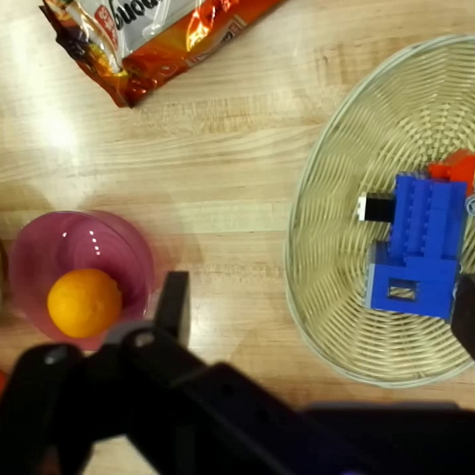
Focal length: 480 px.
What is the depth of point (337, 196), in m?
0.332
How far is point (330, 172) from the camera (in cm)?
31.4
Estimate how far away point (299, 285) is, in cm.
33.9
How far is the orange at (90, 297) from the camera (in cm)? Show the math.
True span ≈ 5.5 cm
Opposite edges: (54, 325), (114, 280)
Span in the image = √((114 - 54)² + (325 - 280)²) = 75 px
Depth = focal length · true span / span in the image = 480 · 5.5 / 75 = 35.2 cm
